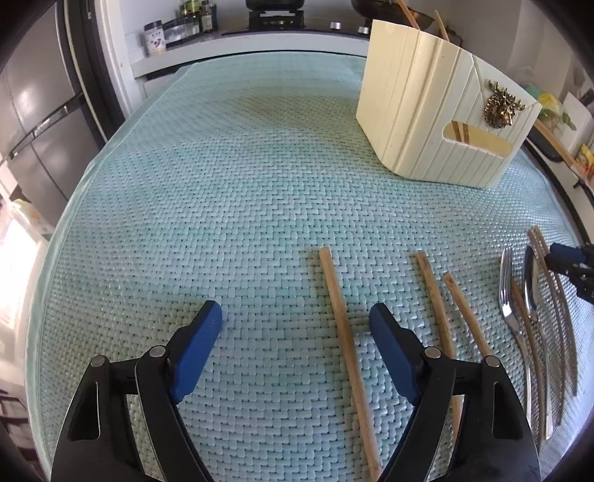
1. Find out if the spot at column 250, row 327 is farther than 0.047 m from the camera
yes
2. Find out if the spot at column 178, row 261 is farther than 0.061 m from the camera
yes
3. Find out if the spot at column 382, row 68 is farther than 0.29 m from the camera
no
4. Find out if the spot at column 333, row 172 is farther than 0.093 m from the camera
yes
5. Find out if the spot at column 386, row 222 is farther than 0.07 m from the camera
yes
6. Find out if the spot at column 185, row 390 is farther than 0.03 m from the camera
yes
